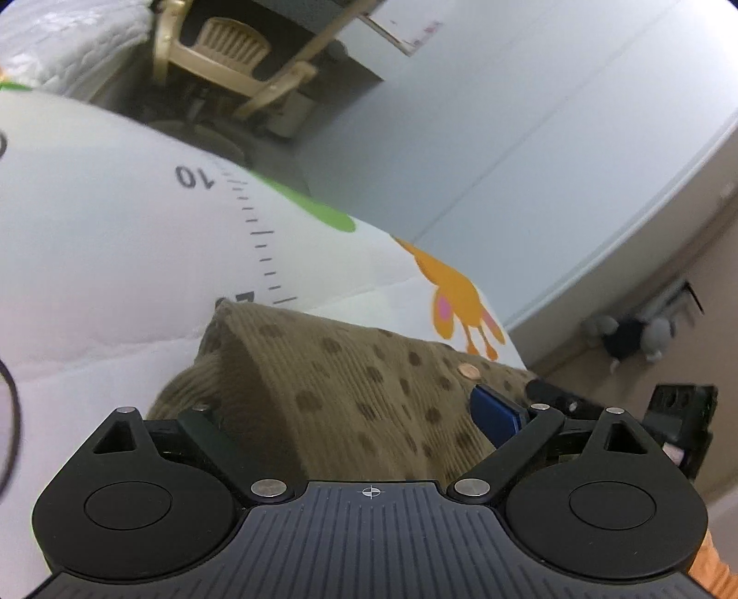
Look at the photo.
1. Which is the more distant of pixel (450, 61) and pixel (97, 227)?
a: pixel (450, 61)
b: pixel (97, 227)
a
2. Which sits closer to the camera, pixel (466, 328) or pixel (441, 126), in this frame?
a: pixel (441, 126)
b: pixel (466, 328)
b
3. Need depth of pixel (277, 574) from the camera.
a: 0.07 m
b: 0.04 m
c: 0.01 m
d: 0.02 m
b
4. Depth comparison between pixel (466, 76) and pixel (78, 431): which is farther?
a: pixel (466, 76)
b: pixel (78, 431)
a
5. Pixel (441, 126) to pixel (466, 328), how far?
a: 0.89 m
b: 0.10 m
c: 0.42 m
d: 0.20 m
a
